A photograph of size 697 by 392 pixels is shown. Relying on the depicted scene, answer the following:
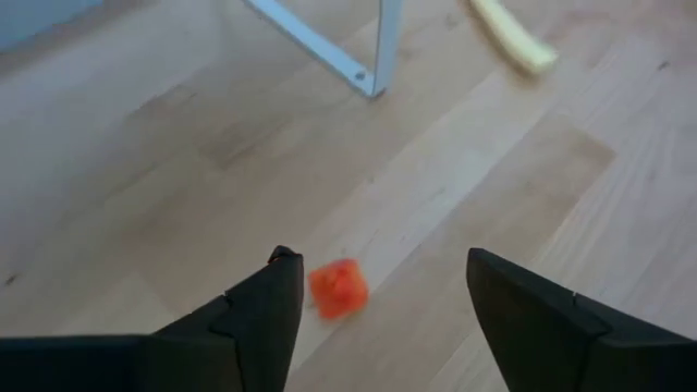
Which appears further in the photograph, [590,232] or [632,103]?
[632,103]

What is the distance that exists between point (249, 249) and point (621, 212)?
0.209 metres

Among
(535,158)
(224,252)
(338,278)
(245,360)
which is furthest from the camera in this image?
(535,158)

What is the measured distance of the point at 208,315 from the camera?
0.217ft

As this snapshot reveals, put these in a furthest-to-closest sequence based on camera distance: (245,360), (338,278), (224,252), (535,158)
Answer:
1. (535,158)
2. (224,252)
3. (338,278)
4. (245,360)

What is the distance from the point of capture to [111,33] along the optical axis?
25.6 centimetres

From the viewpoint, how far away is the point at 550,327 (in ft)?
0.224

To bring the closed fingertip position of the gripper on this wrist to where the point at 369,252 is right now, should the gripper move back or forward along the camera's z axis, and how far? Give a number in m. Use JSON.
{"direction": "forward", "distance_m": 0.078}

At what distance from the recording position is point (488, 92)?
0.236m

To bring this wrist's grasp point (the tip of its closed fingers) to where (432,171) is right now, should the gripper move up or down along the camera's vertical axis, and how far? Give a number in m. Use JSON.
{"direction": "up", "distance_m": 0.036}

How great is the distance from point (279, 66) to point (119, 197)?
0.428ft

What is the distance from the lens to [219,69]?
0.242 meters

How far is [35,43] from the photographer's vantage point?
250 millimetres

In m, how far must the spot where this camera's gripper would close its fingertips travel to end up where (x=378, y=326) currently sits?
0.075

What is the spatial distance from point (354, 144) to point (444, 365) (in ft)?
0.427

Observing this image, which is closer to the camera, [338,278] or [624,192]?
[338,278]

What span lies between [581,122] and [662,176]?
0.055 metres

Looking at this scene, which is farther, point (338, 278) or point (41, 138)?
point (41, 138)

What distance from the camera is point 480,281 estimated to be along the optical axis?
0.097m

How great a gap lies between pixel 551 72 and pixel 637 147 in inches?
2.90

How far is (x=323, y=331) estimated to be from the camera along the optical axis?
0.169 m

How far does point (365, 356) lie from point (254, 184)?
0.363 ft

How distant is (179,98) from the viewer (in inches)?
9.07

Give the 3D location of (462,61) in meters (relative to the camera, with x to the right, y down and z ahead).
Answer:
(0.078, -0.098, 0.248)

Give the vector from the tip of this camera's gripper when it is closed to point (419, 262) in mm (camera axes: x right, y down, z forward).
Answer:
(26, 14, 76)

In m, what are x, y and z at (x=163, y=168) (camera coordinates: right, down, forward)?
(-0.111, -0.019, 0.207)

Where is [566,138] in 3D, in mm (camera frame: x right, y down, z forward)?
(136, -38, 220)
